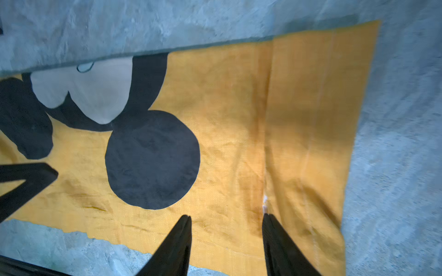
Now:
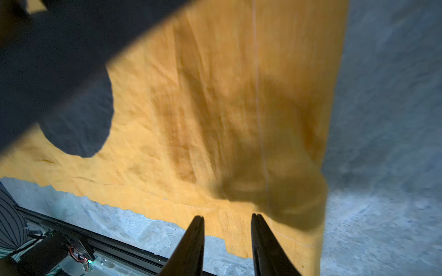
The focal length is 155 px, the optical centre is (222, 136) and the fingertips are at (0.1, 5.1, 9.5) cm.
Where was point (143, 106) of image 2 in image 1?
[221, 178]
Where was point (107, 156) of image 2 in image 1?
[177, 210]
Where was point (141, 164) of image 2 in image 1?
[207, 218]
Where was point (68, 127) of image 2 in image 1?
[138, 182]
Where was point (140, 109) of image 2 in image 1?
[218, 180]
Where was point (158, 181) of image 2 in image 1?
[223, 233]
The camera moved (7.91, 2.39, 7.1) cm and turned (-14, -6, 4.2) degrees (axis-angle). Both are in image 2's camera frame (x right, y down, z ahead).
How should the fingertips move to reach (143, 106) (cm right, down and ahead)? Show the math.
Match in image 1: (221, 178)
Lens distortion: small
With the camera's turn undone = (221, 178) rotated by (14, 6, -4.2) degrees = (239, 139)
Parallax in x = 239 - 143 = 96 px
Pixels from centre = 239 - 222 = 17 px
Depth = (focal length · move right - pixels from centre · move ahead) / parallax = (155 · 7.91 - 17 · 7.1) / 96 = (1226.05 - 120.7) / 96 = 1105.35 / 96 = 11.5 cm
Right of the camera ≈ -5.9 cm
Down from the camera ≈ -2.1 cm
From the fingertips = (right, down, depth) - fingertips = (-5.9, -2.1, 11.5) - (0.1, 5.1, 9.5) = (-6.0, -7.2, 2.0) cm
Is that point where the fingertips would close? no
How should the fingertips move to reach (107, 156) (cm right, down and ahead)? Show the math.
Match in image 1: (177, 210)
Lens distortion: small
With the camera's turn undone = (177, 210) rotated by (14, 6, -4.2) degrees = (201, 169)
Parallax in x = 201 - 107 = 94 px
Pixels from centre = 201 - 222 = -21 px
Depth = (focal length · move right - pixels from centre · move ahead) / parallax = (155 · 7.91 - (-21) · 7.1) / 94 = (1226.05 - (-149.1)) / 94 = 1375.15 / 94 = 14.6 cm
Right of the camera = (x - centre x) · depth / focal length = (107 - 222) · 14.6 / 155 = -10.8 cm
Down from the camera = (y - centre y) · depth / focal length = (156 - 136) · 14.6 / 155 = 1.9 cm
From the fingertips = (right, down, depth) - fingertips = (-10.8, 1.9, 14.6) - (0.1, 5.1, 9.5) = (-10.9, -3.2, 5.1) cm
Is that point where the fingertips would close? no
